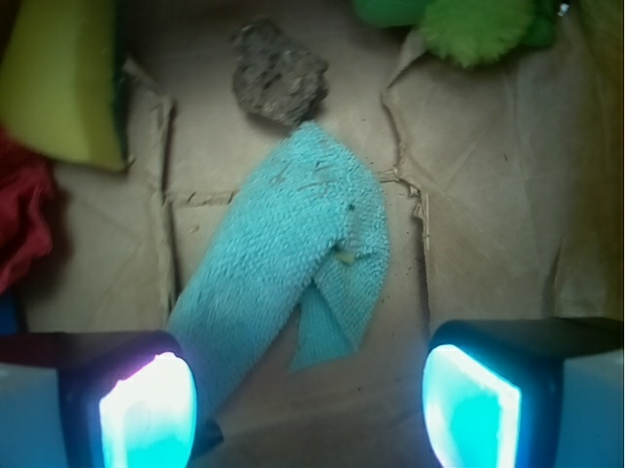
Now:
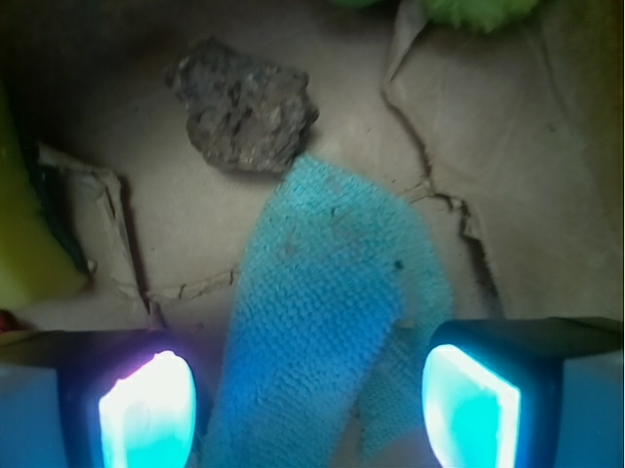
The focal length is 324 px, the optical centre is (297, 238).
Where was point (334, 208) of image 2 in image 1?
[319, 161]
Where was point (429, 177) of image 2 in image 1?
[398, 166]
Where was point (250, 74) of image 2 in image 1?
[288, 50]
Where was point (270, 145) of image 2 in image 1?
[286, 103]
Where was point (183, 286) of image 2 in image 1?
[193, 193]
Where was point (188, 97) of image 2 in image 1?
[243, 52]
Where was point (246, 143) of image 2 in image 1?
[271, 97]
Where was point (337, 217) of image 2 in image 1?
[319, 167]
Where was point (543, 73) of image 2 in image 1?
[510, 114]
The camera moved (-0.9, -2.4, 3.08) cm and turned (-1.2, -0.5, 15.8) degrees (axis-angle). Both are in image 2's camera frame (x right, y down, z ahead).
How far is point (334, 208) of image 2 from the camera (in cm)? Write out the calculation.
Match in image 1: (319, 161)
Lens distortion: small
Corrected for the turn = (319, 161) rotated by (1.2, 0.5, -15.8) degrees = (299, 150)
Parallax in y = 150 - 208 = -58 px
Pixels from centre = 150 - 238 = -88 px
Depth = (focal length · move down - pixels from centre · move ahead) / parallax = (324 · (-2.4) - (-88) · 3.08) / (-58) = (-777.6 - (-271.04)) / (-58) = -506.56 / (-58) = 8.7 cm
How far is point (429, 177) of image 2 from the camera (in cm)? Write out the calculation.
Match in image 1: (398, 166)
Lens distortion: small
Corrected for the turn = (398, 166) rotated by (1.2, 0.5, -15.8) degrees = (377, 133)
Parallax in x = 377 - 429 = -52 px
Pixels from centre = 377 - 297 = 80 px
Depth = (focal length · move right - pixels from centre · move ahead) / parallax = (324 · (-0.9) - 80 · 3.08) / (-52) = (-291.6 - 246.4) / (-52) = -538 / (-52) = 10.3 cm
